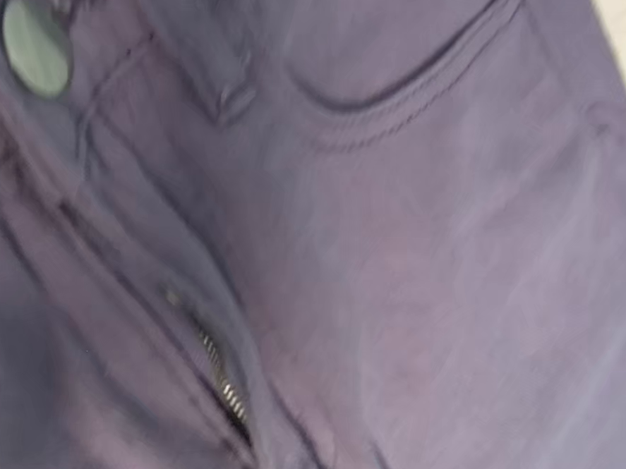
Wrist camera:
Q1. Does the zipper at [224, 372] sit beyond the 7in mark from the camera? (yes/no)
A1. no

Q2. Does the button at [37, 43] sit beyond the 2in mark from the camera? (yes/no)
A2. yes

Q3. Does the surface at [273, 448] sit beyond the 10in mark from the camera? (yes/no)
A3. no

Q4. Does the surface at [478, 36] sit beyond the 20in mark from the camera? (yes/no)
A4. no

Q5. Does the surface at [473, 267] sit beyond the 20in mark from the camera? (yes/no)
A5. no

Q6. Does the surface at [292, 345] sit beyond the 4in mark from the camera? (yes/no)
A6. yes

